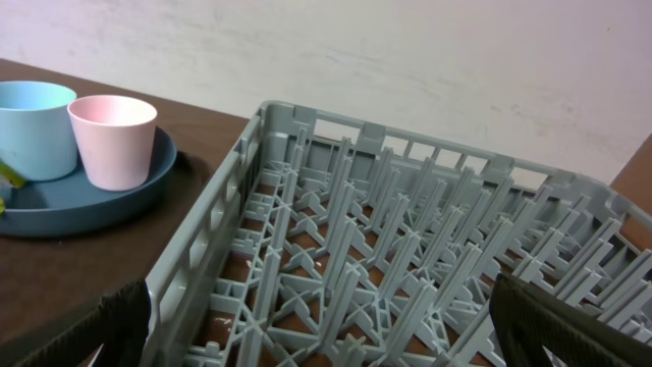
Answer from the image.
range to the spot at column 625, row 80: 54.4 centimeters
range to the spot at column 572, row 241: 44.6 centimeters
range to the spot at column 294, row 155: 39.5 centimeters
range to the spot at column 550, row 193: 46.1 centimeters
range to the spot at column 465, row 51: 53.8 centimeters
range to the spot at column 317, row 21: 53.0 centimeters
